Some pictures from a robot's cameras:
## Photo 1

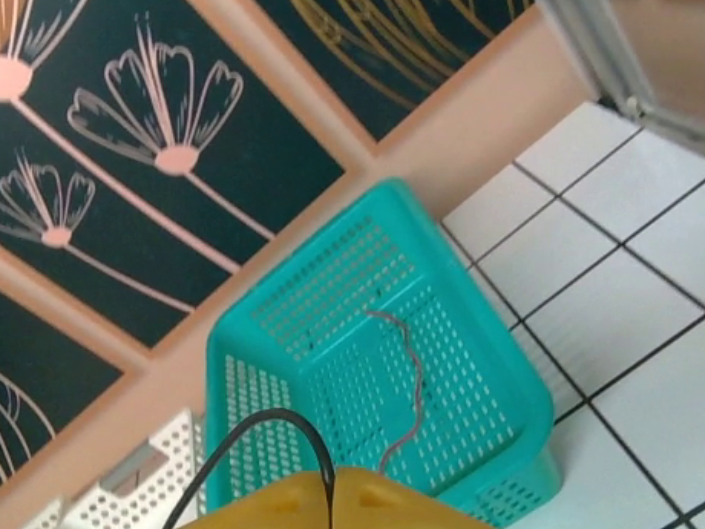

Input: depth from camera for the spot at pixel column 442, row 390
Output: 20.5 inches.
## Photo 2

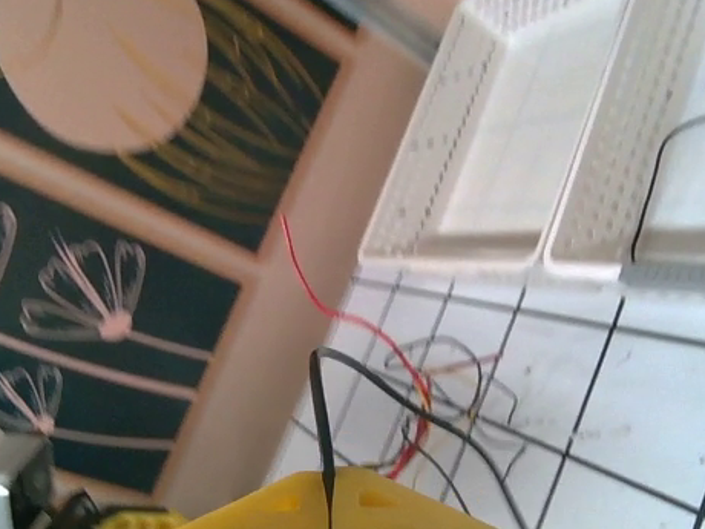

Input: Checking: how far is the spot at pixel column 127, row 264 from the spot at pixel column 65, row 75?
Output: About 9.3 inches apart.
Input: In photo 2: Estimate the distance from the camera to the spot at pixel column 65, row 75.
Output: Its depth is about 27.8 inches.
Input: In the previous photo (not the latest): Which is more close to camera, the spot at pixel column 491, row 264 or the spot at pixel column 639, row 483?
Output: I'd say the spot at pixel column 639, row 483.
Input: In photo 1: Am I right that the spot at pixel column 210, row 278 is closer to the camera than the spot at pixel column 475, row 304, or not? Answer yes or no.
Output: no
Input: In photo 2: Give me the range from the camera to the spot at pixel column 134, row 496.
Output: The camera is 30.2 inches from the spot at pixel column 134, row 496.
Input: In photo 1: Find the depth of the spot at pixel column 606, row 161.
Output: I'd say 22.6 inches.
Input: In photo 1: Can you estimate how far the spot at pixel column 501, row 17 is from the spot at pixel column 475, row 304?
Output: Around 13.6 inches, point to point.
